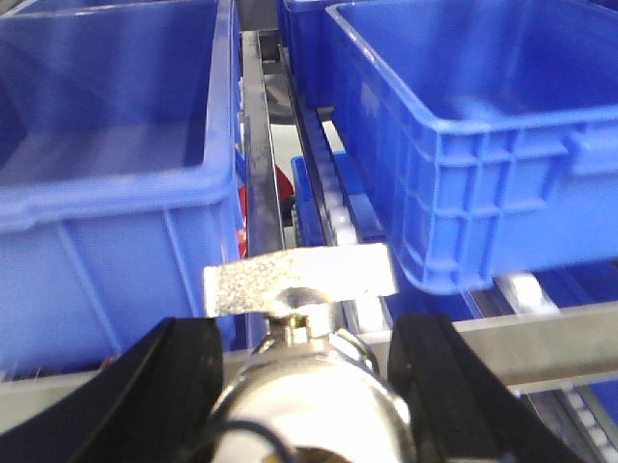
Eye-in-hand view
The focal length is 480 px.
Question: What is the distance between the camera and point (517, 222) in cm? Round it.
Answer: around 40 cm

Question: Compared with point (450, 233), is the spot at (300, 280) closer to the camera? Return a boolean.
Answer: true

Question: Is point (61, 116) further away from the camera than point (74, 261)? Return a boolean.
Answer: true

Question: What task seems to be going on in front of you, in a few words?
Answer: Handling items between bins

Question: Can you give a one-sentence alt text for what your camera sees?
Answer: A shiny metallic object is seen close up at the gripper, with blue plastic bins on a metal frame behind it.

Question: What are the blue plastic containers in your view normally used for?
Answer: They are normally used for storing, sorting or carrying items.

